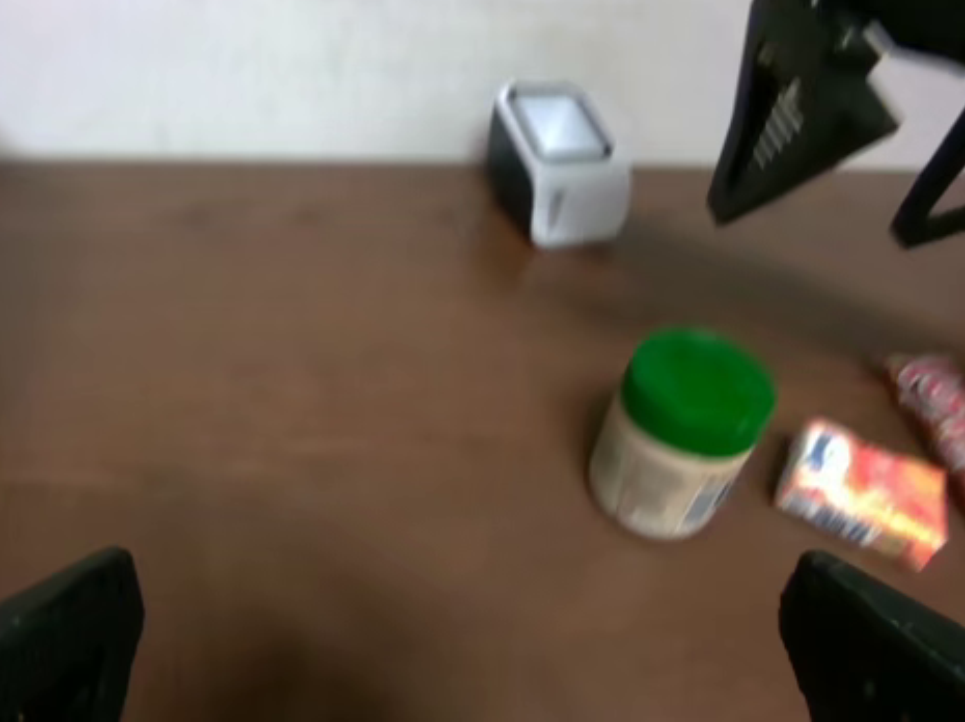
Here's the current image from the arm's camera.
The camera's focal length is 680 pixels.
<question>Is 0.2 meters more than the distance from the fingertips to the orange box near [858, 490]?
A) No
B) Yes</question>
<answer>A</answer>
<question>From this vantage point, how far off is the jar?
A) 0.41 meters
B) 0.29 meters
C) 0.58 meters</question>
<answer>B</answer>
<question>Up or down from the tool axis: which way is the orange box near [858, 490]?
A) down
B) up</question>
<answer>A</answer>
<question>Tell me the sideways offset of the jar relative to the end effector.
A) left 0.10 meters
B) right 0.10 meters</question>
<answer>B</answer>
